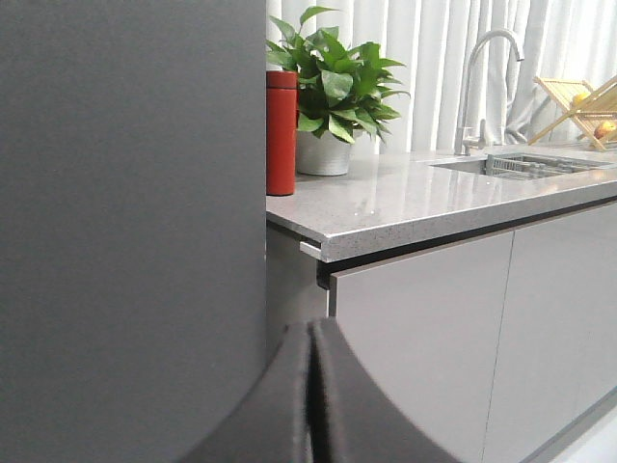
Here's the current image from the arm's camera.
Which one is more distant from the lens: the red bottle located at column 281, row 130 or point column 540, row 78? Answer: Point column 540, row 78, it's more distant.
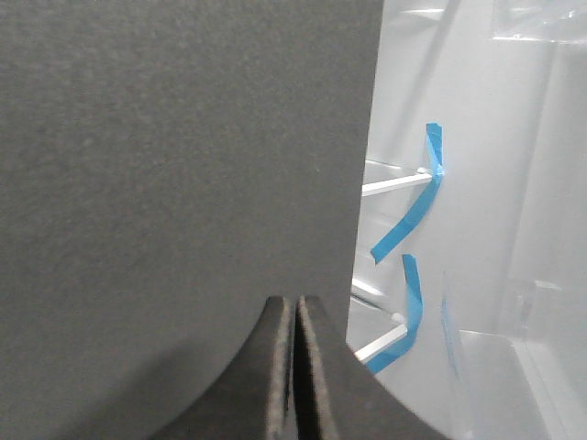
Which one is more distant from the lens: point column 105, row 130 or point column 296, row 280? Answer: Point column 296, row 280, it's more distant.
